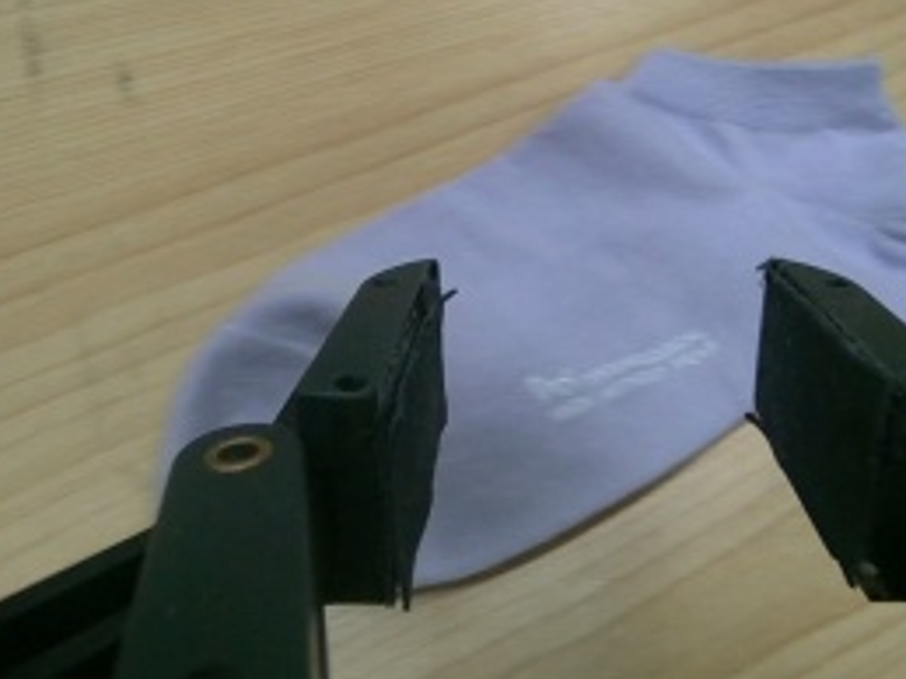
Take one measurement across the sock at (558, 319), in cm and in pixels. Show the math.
Real size ≈ 8.1 cm
Opposite edges: (476, 172), (649, 480)
Size in pixels = √((649 − 476)² + (480 − 172)²) = 353 px
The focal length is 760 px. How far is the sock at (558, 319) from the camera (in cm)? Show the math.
Distance from the camera = focal length × real size / size in pixels = 760 × 8.1 / 353 = 17.4 cm
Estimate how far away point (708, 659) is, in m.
0.14
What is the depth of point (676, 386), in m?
0.16
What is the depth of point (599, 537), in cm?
14.6
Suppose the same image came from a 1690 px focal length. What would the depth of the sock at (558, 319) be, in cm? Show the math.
Distance from the camera = focal length × real size / size in pixels = 1690 × 8.1 / 353 = 38.8 cm
